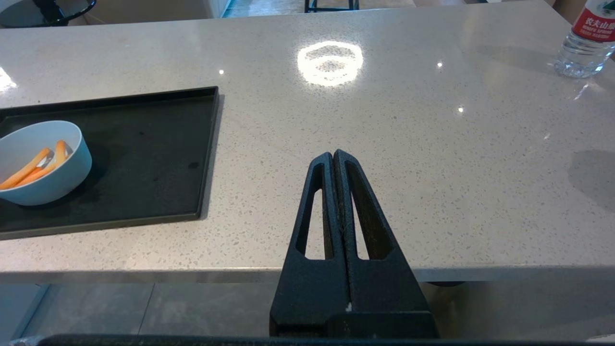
From this vantage point, how far off is the tray seen at (153, 158)? -> roughly 41.9 centimeters
From this vantage point, how far off is point (46, 116)? -> roughly 48.6 centimeters
From this vantage point, how far off is point (45, 196)? -> roughly 36.5 centimeters
From this vantage point, how far off is point (383, 174)? -> roughly 38.1 centimeters
From this vantage point, how far off is point (57, 114)? -> roughly 48.9 centimeters
